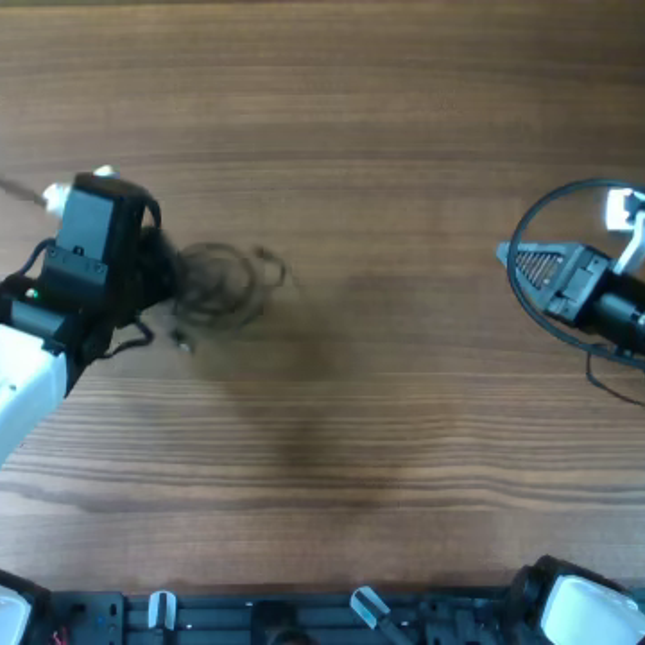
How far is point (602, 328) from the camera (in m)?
0.690
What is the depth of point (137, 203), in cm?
61.2
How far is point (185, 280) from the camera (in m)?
0.718
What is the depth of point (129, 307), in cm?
67.6
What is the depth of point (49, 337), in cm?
54.1
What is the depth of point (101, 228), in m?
0.589
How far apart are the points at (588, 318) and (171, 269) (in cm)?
35.9
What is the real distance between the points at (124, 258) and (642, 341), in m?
0.424
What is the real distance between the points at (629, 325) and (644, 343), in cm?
1.8
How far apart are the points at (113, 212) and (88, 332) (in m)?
0.092
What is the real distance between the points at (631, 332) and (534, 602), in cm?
24.5
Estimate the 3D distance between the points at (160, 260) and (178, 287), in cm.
2.8
